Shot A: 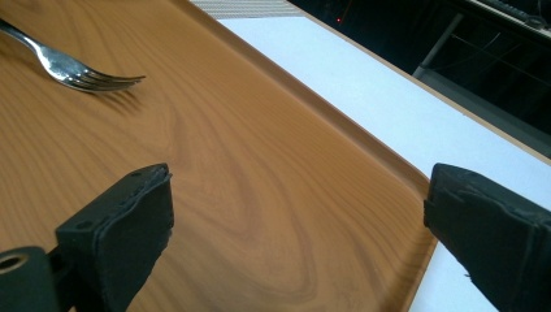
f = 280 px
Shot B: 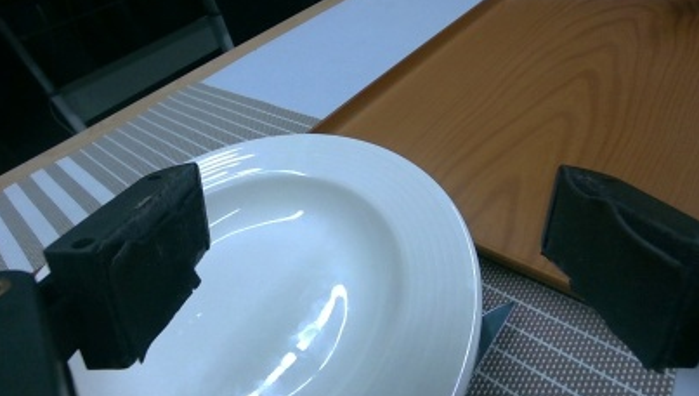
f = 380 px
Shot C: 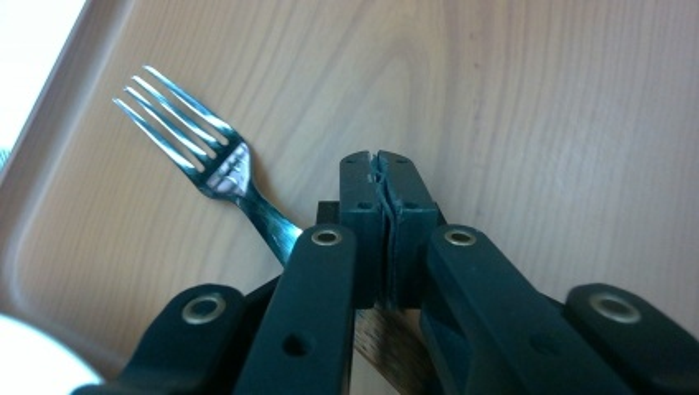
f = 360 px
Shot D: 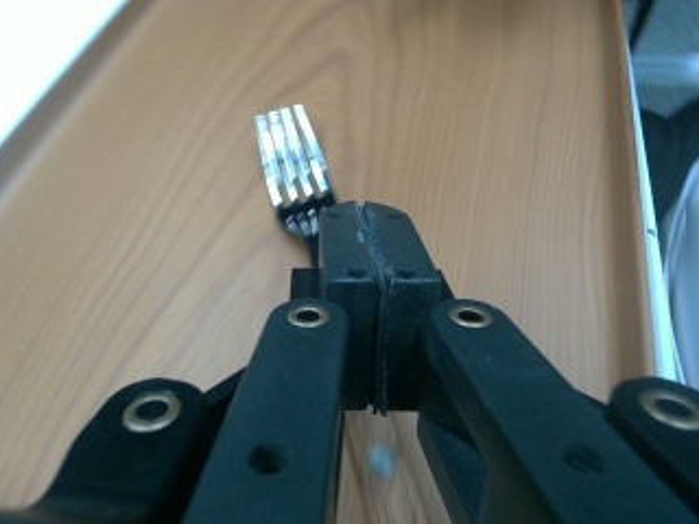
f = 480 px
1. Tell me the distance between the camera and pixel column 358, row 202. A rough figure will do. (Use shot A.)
18 cm
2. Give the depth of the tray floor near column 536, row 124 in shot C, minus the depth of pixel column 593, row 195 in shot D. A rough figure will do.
-7 cm
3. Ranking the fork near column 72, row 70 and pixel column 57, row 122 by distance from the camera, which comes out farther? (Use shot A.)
the fork near column 72, row 70
